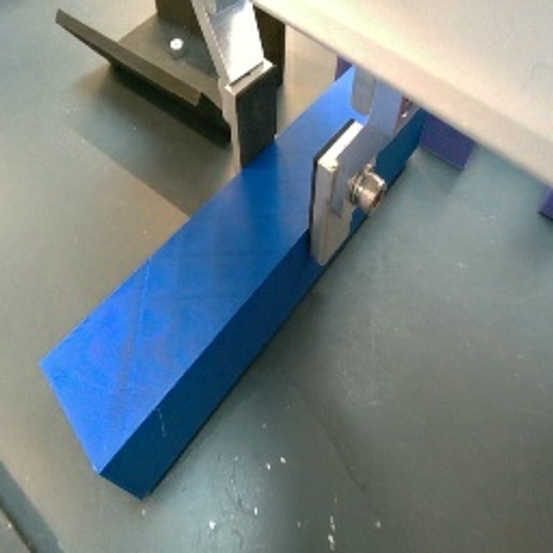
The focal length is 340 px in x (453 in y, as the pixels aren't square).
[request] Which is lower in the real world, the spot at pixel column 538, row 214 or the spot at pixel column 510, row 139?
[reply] spot at pixel column 538, row 214
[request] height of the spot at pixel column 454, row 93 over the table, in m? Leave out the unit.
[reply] 0.107
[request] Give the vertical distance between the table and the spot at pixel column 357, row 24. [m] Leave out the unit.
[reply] 0.108
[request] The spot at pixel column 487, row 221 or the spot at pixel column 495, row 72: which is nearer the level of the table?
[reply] spot at pixel column 487, row 221
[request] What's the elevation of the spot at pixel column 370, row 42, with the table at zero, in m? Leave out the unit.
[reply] 0.107
